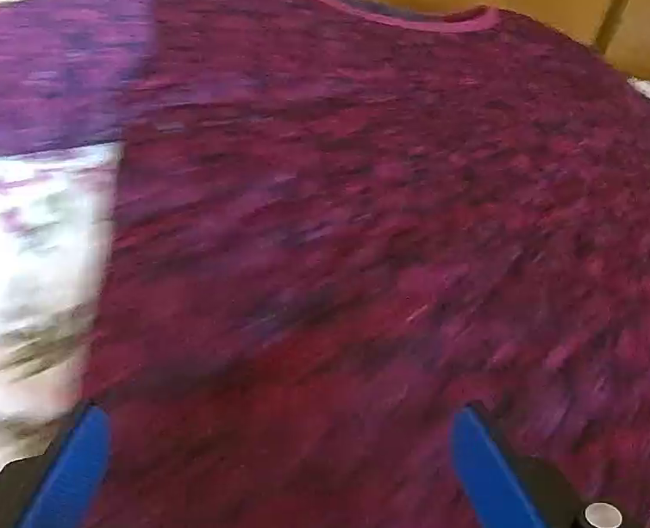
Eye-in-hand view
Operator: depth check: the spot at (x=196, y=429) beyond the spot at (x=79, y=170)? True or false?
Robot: False.
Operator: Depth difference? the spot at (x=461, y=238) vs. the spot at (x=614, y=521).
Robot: 151 mm.
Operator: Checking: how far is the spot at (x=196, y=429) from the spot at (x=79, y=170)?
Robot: 147 mm.
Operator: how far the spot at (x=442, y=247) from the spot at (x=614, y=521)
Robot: 152 mm.
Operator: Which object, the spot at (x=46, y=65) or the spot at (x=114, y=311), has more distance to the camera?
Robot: The spot at (x=46, y=65).
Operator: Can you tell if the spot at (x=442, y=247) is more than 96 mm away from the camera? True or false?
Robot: True.
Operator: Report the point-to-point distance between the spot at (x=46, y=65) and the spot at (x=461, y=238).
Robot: 229 mm.
